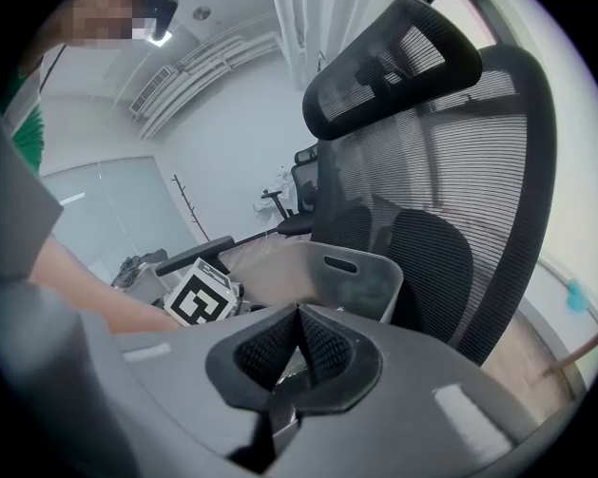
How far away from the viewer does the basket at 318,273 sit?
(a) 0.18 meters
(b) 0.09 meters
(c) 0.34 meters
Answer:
c
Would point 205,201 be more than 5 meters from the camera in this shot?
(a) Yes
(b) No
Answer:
b
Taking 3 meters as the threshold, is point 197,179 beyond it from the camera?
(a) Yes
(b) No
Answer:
b
